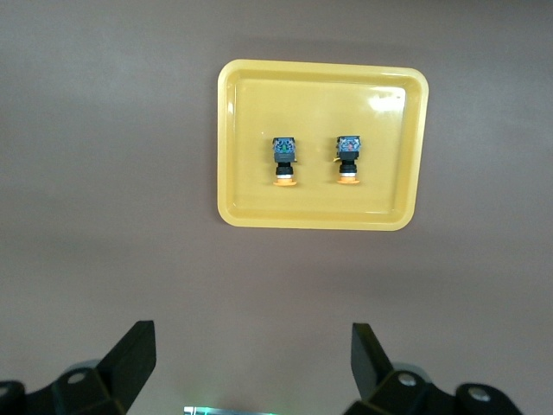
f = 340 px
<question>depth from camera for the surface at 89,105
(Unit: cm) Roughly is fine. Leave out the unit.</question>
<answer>54</answer>
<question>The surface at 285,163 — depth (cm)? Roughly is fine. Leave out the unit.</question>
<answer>55</answer>
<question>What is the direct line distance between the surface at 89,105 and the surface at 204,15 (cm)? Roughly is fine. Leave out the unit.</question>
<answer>23</answer>
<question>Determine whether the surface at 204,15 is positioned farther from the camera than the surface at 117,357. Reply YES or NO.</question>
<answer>YES.</answer>
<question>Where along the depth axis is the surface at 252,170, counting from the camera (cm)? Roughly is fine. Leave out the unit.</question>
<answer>57</answer>
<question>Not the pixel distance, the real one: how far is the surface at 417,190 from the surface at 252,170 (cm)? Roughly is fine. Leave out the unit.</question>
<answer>29</answer>
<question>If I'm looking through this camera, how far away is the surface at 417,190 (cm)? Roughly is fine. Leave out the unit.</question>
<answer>59</answer>
